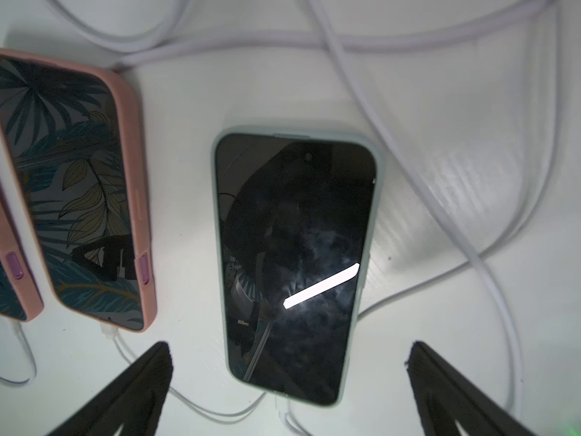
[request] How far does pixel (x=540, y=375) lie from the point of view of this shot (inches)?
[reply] 5.1 in
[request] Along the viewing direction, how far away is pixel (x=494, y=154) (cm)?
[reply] 9.6 cm
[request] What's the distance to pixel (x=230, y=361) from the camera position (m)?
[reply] 0.160 m
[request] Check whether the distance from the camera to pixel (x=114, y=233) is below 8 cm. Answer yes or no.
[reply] No
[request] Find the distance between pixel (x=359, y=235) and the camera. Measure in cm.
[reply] 11.0 cm
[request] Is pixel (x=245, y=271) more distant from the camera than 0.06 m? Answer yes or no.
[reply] Yes
